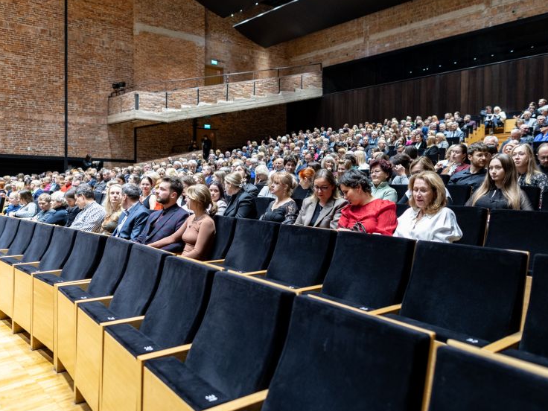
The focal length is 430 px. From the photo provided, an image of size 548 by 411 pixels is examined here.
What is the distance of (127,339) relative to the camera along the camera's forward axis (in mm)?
1245

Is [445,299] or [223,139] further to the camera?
[223,139]

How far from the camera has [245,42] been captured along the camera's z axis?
12.5 meters

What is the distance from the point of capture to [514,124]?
7433mm

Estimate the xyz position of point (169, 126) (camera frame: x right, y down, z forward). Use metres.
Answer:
(-2.71, -2.06, 11.26)

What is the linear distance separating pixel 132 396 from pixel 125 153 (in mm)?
10135

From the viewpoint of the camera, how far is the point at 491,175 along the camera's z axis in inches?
84.1

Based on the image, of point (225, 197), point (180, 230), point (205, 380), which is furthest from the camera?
point (225, 197)

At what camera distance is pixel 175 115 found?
9.96m

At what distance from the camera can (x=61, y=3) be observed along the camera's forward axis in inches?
377

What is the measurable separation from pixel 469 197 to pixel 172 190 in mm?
1701

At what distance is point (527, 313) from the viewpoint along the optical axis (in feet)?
3.40

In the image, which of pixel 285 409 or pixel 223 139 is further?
pixel 223 139

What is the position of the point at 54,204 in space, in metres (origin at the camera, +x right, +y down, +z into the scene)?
(-1.84, -0.01, 3.65)

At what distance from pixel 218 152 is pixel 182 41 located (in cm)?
382

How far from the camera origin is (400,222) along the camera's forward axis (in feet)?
6.26

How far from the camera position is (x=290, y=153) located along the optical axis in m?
7.45

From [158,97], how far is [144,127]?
1.24 meters

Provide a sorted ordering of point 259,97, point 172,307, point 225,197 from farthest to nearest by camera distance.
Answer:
1. point 259,97
2. point 225,197
3. point 172,307

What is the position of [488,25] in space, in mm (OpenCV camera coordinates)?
(4438, -3716, 8909)

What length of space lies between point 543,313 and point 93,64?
425 inches

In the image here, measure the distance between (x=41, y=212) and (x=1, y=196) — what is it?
94.7 inches

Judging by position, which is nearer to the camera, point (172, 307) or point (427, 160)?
point (172, 307)
